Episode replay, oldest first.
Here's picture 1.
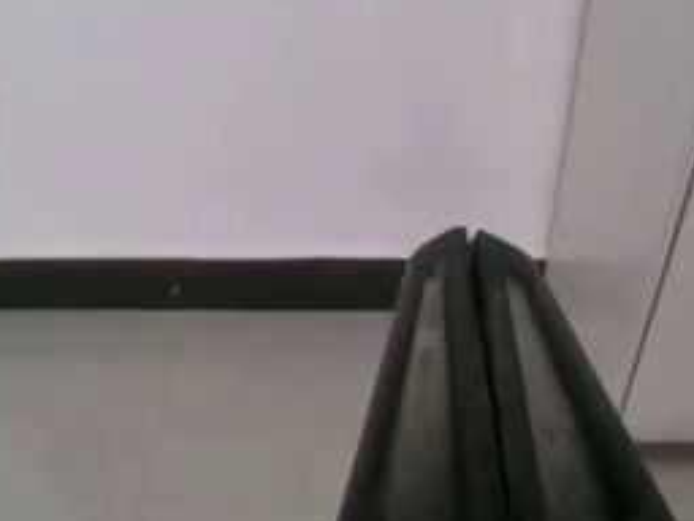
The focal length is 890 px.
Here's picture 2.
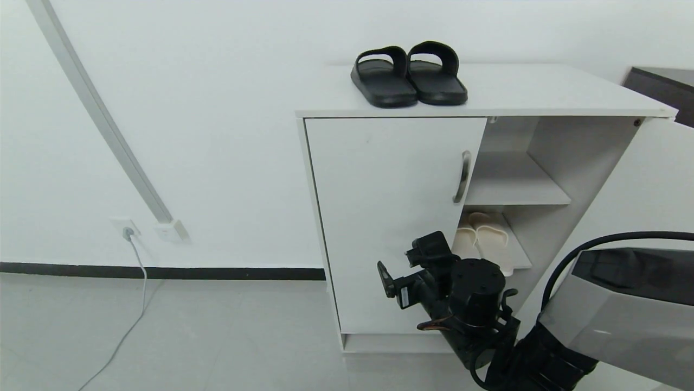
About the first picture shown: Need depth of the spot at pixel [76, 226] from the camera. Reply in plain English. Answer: From the lens, the spot at pixel [76, 226] is about 76.5 centimetres away.
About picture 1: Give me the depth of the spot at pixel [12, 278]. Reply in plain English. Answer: The z-distance from the camera to the spot at pixel [12, 278] is 79.2 centimetres.
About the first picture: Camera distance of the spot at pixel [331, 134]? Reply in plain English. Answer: The spot at pixel [331, 134] lies at roughly 70.2 centimetres from the camera.
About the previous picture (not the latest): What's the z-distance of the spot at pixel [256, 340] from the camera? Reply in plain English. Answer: The picture puts the spot at pixel [256, 340] at a depth of 79.4 centimetres.
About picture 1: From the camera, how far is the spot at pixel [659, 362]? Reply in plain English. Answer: The spot at pixel [659, 362] sits 52.2 centimetres from the camera.
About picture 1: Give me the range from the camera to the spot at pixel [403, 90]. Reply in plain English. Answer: The camera's distance to the spot at pixel [403, 90] comes out to 67.6 centimetres.
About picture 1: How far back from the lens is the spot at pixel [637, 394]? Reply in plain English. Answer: The distance from the camera to the spot at pixel [637, 394] is 54.6 centimetres.
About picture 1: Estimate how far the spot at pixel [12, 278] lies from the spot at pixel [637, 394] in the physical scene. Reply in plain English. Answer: A straight line from the spot at pixel [637, 394] to the spot at pixel [12, 278] would be 54.4 centimetres long.
